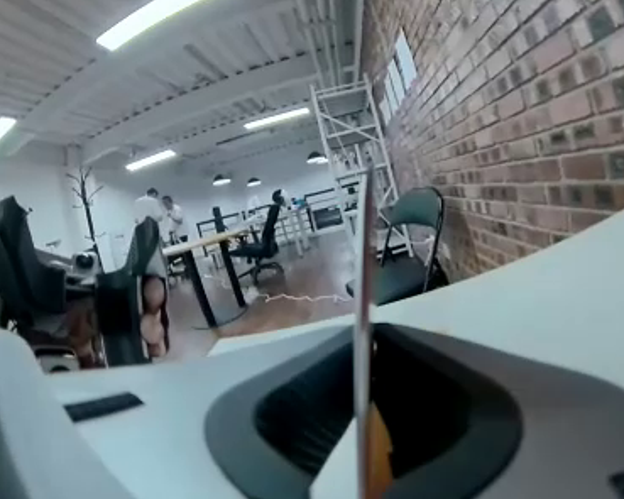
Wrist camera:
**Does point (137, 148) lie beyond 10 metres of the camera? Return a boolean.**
False

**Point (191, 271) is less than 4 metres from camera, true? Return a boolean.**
True

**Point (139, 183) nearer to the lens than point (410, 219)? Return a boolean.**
False

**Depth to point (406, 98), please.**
Somewhere near 1.26 metres.

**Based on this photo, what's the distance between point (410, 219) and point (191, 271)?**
1.96 metres or so.

